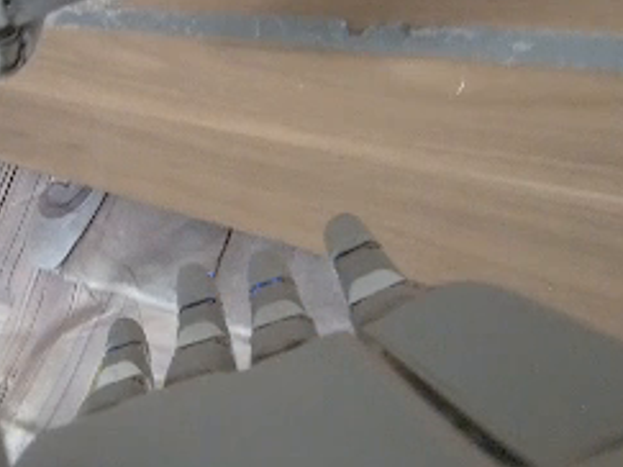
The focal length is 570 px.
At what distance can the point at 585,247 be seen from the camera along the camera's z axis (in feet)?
1.298

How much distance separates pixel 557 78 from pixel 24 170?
58.4 cm

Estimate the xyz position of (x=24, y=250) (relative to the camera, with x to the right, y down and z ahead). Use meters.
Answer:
(-0.332, 0.018, 0.610)

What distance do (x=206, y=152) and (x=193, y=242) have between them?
0.494 feet

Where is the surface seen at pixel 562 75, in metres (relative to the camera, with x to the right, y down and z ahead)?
(0.094, -0.059, 0.285)

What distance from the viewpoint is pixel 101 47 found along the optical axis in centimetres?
35.8

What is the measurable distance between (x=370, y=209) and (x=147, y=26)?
19.5 centimetres

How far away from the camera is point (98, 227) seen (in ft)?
1.981

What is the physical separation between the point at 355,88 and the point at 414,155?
58 mm

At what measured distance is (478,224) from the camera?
40.8 cm

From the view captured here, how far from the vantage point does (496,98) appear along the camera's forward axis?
30.7 cm

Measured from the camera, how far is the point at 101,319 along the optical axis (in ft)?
1.819

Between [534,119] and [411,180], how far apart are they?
0.089 metres

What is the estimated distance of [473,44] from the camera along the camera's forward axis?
0.280 metres

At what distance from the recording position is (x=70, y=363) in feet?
1.762

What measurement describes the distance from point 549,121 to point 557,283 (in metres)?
0.156

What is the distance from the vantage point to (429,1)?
0.266 meters

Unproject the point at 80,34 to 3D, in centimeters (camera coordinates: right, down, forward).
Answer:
(-14.9, -12.2, 35.2)
